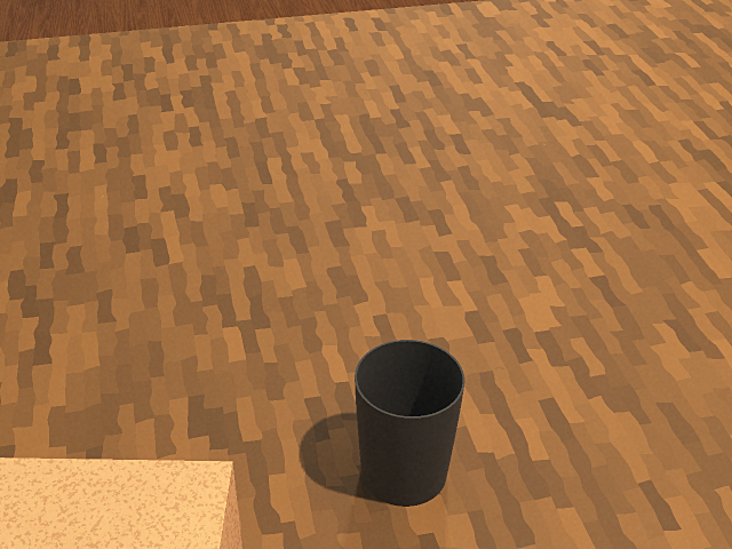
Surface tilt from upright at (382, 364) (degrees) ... 3°
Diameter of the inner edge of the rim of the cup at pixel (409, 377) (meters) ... 0.058m
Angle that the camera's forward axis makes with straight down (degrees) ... 51°
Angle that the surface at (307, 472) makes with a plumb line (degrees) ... 90°
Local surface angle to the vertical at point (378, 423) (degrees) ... 2°
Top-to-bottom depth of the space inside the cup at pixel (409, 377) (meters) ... 0.076m
